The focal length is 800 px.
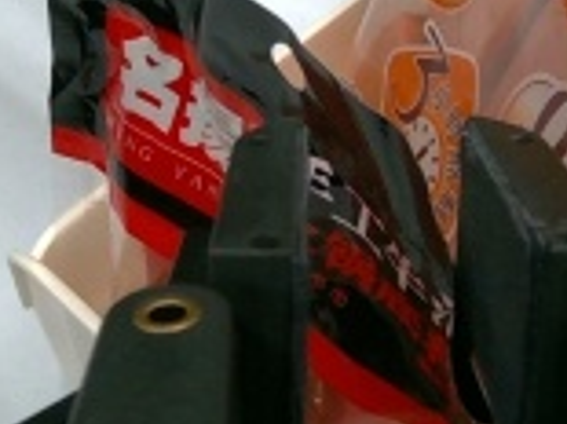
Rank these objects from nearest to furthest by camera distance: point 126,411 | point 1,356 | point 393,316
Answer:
point 126,411, point 393,316, point 1,356

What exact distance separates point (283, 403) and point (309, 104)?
0.206 feet

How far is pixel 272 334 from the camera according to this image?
0.075 metres

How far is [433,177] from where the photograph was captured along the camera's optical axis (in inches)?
8.03

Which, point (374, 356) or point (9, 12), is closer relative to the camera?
point (374, 356)

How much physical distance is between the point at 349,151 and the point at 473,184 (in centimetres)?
3.5

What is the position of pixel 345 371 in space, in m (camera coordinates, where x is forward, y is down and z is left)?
(0.147, 0.028, -0.011)

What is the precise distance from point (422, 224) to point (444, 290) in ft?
0.037

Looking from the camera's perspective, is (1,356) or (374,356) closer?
(374,356)

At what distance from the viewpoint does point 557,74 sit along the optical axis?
0.159 meters

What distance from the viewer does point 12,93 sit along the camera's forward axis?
0.306 meters

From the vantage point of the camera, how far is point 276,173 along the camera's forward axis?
0.089 meters

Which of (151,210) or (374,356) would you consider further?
(151,210)

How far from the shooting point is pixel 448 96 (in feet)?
0.654

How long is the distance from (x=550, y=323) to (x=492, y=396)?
0.055 feet

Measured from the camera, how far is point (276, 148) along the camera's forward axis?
95 millimetres

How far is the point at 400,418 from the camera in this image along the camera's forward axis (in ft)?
0.492

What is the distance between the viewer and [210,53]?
0.420 feet

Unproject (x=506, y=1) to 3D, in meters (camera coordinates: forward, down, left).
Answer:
(0.178, -0.049, -0.052)

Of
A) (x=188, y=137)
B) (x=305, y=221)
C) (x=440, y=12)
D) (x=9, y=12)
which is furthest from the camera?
(x=9, y=12)

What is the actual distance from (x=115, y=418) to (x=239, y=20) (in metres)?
0.081

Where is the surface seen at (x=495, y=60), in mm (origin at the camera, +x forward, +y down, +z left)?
(181, -35, -49)

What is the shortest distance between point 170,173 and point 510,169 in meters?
0.084
